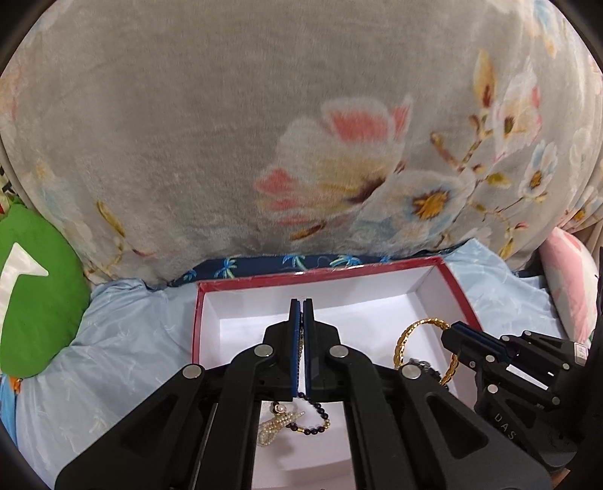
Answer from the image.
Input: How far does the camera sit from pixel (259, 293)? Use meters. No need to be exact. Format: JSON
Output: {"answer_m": 0.27}
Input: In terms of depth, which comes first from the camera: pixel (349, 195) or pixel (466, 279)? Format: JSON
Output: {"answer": "pixel (349, 195)"}
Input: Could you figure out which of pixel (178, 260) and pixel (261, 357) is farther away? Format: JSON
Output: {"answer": "pixel (178, 260)"}
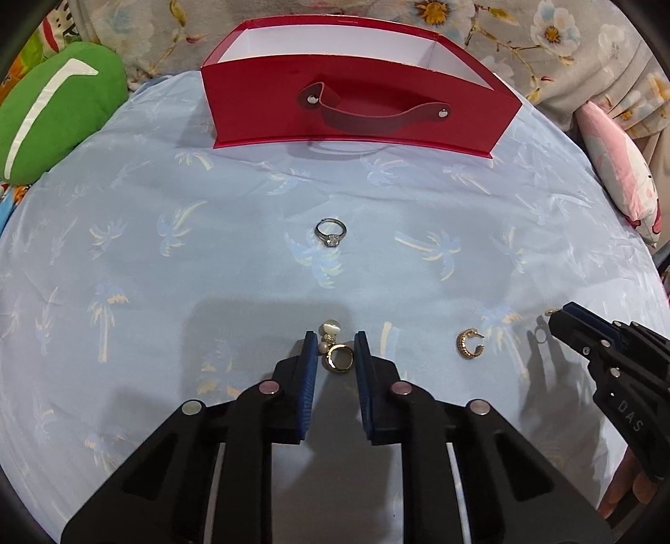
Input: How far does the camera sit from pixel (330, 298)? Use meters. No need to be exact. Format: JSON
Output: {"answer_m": 0.14}
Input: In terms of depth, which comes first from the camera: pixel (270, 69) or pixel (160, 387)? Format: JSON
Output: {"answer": "pixel (160, 387)"}
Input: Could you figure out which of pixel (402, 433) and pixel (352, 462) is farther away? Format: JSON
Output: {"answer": "pixel (352, 462)"}
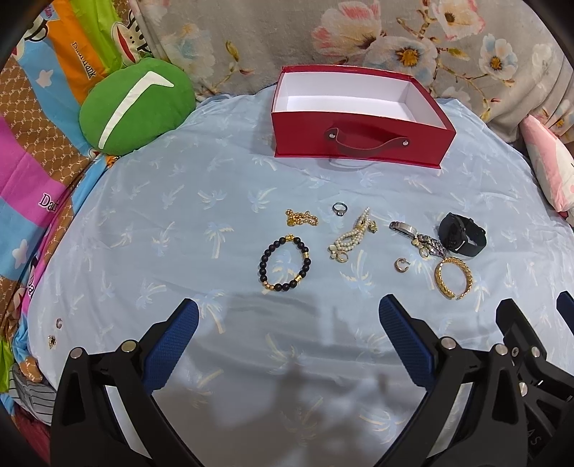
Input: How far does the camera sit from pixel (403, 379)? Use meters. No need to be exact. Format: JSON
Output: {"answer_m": 0.16}
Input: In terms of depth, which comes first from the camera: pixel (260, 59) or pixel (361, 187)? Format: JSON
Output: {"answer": "pixel (361, 187)"}
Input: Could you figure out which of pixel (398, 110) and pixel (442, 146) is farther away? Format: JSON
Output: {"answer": "pixel (398, 110)"}
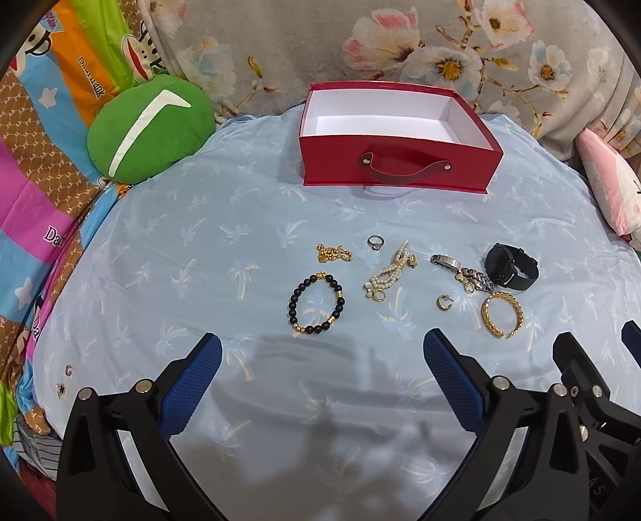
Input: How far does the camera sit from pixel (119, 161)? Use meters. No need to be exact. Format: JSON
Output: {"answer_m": 0.41}
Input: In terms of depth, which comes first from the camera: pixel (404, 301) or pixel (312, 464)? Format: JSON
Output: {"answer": "pixel (312, 464)"}
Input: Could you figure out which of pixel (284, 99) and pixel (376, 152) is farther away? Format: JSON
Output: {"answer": "pixel (284, 99)"}
